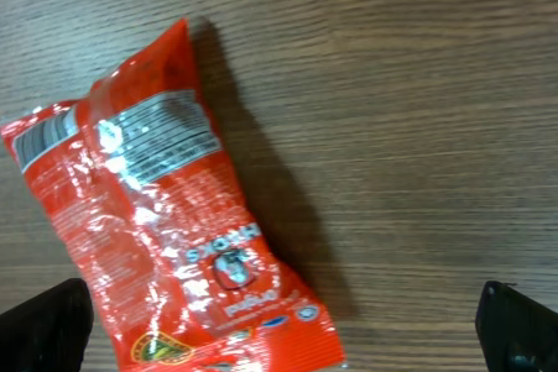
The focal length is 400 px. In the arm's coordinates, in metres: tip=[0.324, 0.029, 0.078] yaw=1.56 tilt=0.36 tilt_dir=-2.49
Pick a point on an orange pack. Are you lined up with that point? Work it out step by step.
Orange pack: at (209, 312)
Spot straight below the gripper: (329, 202)
Error right in the picture ≈ -0.047 m
Error up in the picture ≈ -0.045 m
Picture right, in the arm's axes = (cos(yaw), sin(yaw)) = (cos(1.56), sin(1.56)) = (0.011, 1.000)
Picture up, in the arm's axes = (-sin(yaw), cos(yaw)) = (-1.000, 0.011)
Move = error right × picture right + error up × picture up = -0.047 × (0.011, 1.000) + (-0.045) × (-1.000, 0.011) = (0.044, -0.047) m
Goal = tip + move = (0.324, 0.029) + (0.044, -0.047) = (0.368, -0.018) m
Length of the move = √(0.044² + (-0.047)²) = 0.064 m
Lined up (within 0.02 m)? 0.064 ≥ 0.02, so no
